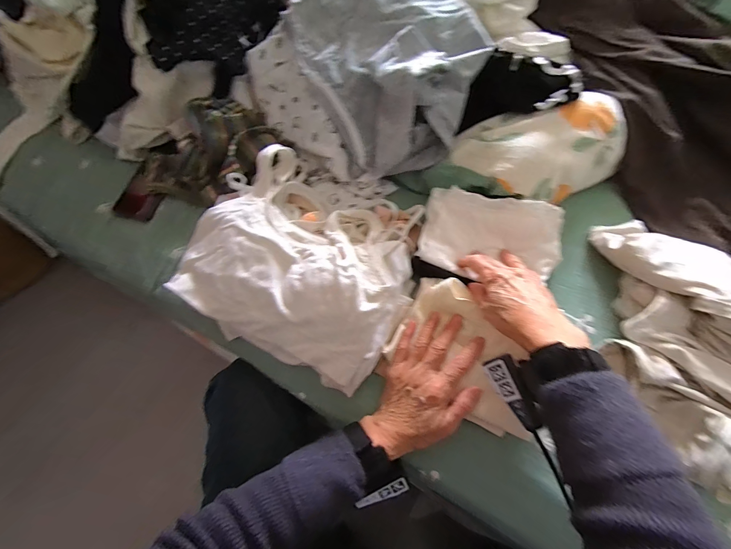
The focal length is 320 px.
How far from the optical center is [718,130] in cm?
46.0

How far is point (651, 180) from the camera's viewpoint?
468 mm

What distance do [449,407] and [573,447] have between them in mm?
137

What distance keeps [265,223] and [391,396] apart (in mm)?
268

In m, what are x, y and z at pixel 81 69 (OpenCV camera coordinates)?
(-0.461, -0.333, 0.513)

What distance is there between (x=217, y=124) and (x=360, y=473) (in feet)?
1.69

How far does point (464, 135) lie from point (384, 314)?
0.29 m

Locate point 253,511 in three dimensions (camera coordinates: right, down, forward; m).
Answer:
(-0.103, 0.217, 0.291)

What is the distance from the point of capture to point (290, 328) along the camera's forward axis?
0.39m

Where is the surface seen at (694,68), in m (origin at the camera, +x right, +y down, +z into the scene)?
(0.472, -0.296, 0.454)

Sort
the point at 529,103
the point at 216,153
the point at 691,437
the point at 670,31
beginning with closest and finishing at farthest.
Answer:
the point at 691,437 → the point at 529,103 → the point at 216,153 → the point at 670,31

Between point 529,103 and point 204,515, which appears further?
point 529,103

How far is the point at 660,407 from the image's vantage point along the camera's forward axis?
34.4 cm

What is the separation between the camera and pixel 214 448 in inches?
18.33

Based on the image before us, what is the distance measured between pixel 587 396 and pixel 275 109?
1.839 ft

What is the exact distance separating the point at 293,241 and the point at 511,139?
32.0 centimetres

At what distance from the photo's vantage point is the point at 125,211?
21.52 inches

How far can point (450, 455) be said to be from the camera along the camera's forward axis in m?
0.44

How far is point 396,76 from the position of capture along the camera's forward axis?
1.311 ft

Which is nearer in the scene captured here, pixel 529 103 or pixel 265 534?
pixel 265 534

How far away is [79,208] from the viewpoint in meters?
0.55

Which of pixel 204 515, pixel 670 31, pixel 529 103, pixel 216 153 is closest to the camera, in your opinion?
pixel 204 515

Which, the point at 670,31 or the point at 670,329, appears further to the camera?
the point at 670,31
